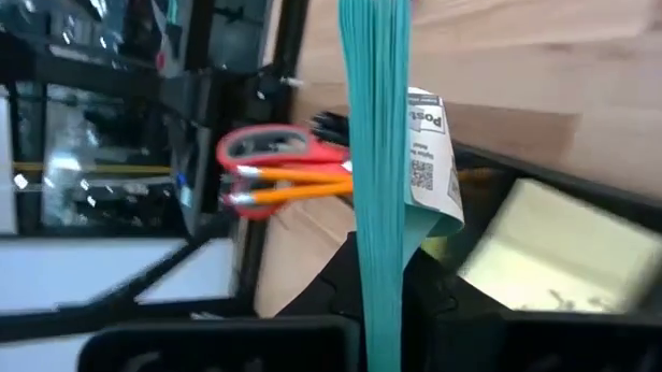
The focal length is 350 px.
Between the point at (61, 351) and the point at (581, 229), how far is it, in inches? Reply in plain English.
About 136.0 inches, straight-line.

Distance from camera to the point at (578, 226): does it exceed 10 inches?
no

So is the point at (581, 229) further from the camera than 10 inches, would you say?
no

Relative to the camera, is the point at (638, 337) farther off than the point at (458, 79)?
no

